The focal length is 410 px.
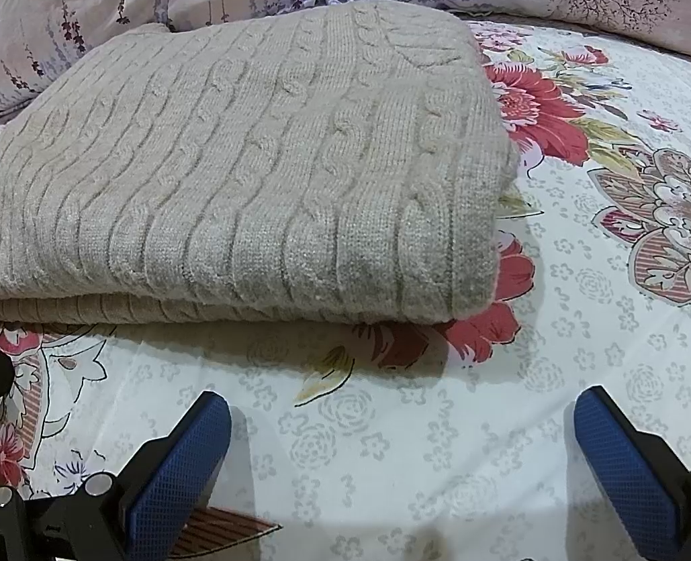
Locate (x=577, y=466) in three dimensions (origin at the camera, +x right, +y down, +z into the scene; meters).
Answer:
(0.060, 0.051, 0.090)

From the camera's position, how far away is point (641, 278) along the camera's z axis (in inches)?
4.80

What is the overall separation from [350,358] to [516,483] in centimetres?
5.9

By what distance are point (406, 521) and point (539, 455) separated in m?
0.039

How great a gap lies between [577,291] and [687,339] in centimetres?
4.6

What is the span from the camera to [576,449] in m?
0.093

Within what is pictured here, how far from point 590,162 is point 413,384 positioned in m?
0.140

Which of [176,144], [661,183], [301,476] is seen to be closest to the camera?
[301,476]

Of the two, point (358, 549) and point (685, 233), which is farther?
point (685, 233)

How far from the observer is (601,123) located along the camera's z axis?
184 mm

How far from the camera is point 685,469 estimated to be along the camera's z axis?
0.179ft

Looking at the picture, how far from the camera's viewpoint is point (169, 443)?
84mm

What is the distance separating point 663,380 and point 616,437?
4.5 centimetres

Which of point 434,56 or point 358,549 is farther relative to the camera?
point 434,56

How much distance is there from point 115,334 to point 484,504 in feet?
0.438

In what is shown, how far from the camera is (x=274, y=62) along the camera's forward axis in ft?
0.508

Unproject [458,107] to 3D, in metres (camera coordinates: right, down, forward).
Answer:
(0.031, -0.050, 0.108)

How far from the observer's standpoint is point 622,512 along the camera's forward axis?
65 mm

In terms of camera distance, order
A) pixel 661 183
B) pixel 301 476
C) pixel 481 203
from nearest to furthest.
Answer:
pixel 481 203
pixel 301 476
pixel 661 183

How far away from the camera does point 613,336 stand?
11.1cm

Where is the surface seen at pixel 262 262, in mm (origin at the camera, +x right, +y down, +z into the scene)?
(-18, -4, 90)

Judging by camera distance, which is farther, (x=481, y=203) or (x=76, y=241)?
(x=76, y=241)

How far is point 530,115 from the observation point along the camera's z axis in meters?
0.192
